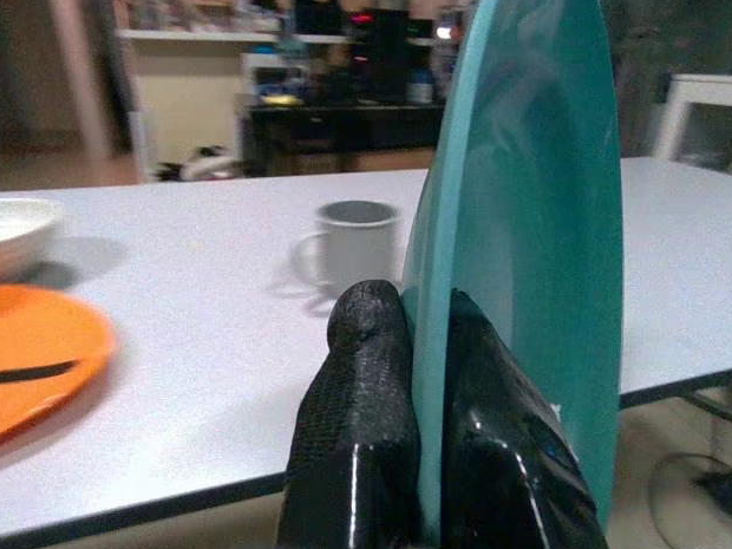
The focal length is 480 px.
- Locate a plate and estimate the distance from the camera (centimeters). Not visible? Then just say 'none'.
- (530, 226), 17 cm
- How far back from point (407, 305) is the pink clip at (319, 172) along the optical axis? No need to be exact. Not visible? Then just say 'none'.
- none
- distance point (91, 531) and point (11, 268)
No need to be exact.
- 29 cm
